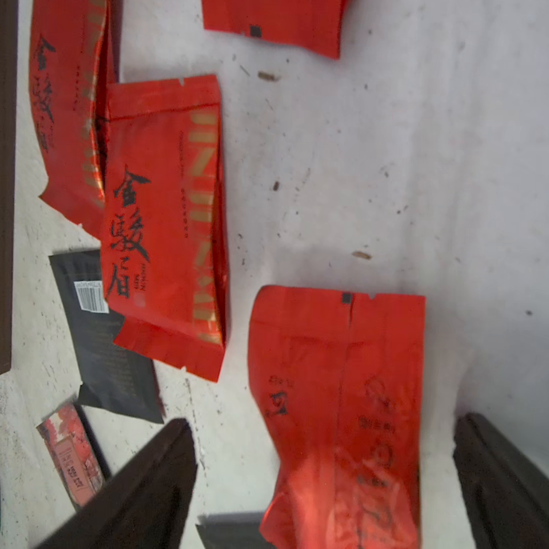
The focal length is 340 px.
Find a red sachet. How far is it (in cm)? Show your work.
Pixel: (336, 348)
Opposite edges: (263, 417), (419, 420)
Apparent span = sqrt((419 - 263)^2 + (420 - 417)^2) = 156 px
True span: about 4.7 cm
Depth = focal length * true span / apparent span = 340 * 4.7 / 156 = 10.2 cm
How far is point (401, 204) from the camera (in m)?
0.096
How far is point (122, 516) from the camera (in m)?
0.063
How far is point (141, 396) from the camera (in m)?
0.179
